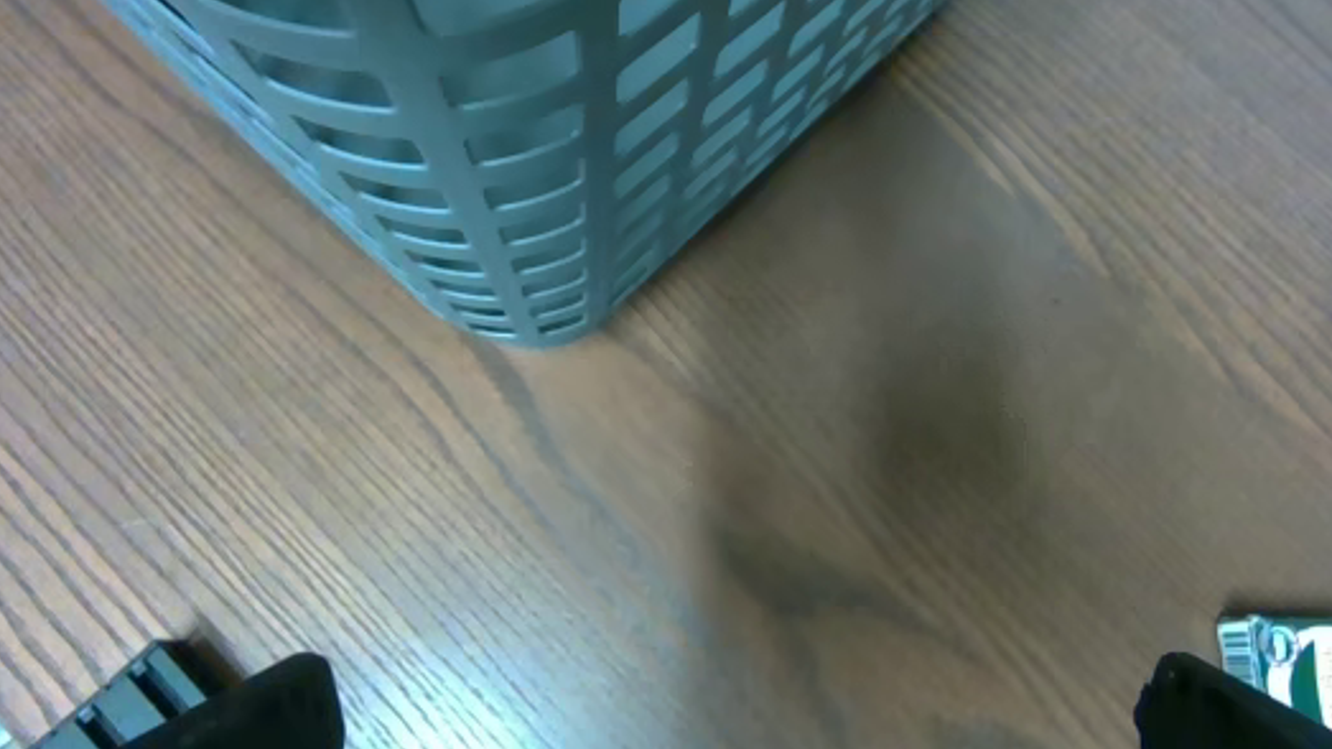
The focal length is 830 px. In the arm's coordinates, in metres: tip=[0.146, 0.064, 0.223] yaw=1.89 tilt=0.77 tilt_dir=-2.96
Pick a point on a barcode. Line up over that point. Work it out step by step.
Barcode: at (1233, 633)
Spot straight below the gripper: (649, 685)
Gap right in the image ≈ 0.238 m
Gap up in the image ≈ 0.022 m
Image right, in the arm's axes = (cos(yaw), sin(yaw)) = (cos(1.89), sin(1.89)) = (-0.314, 0.949)
Image up, in the arm's axes = (-sin(yaw), cos(yaw)) = (-0.949, -0.314)
Move = gap right · image right + gap up · image up = 0.238 · (-0.314, 0.949) + 0.022 · (-0.949, -0.314) = (-0.096, 0.219) m
Target = tip + move = (0.146, 0.064) + (-0.096, 0.219) = (0.050, 0.283) m
Distance to move = √((-0.096)² + 0.219²) = 0.239 m
Already lined up (within 0.02 m)? 0.239 ≥ 0.02, so no
